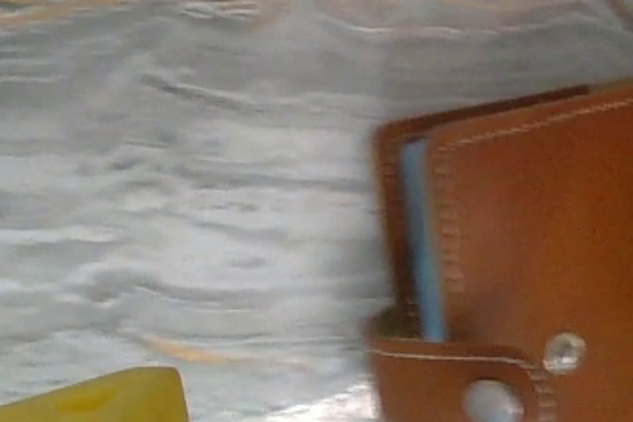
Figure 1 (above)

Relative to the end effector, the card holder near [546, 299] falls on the right.
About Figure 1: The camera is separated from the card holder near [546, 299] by 6 inches.
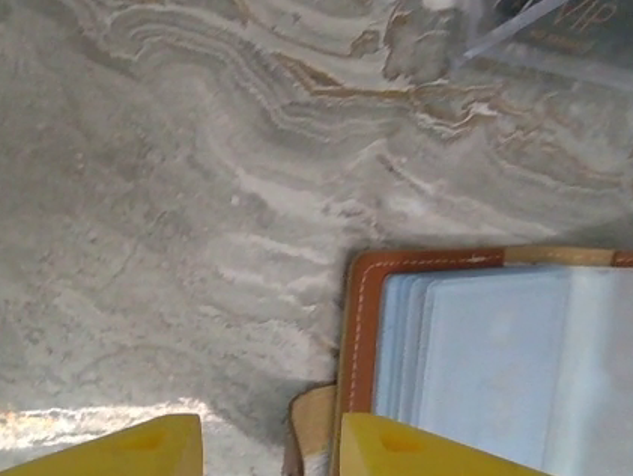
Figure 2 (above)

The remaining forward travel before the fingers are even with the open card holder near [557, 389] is 3 inches.
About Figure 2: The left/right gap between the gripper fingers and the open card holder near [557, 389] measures 4 inches to the right.
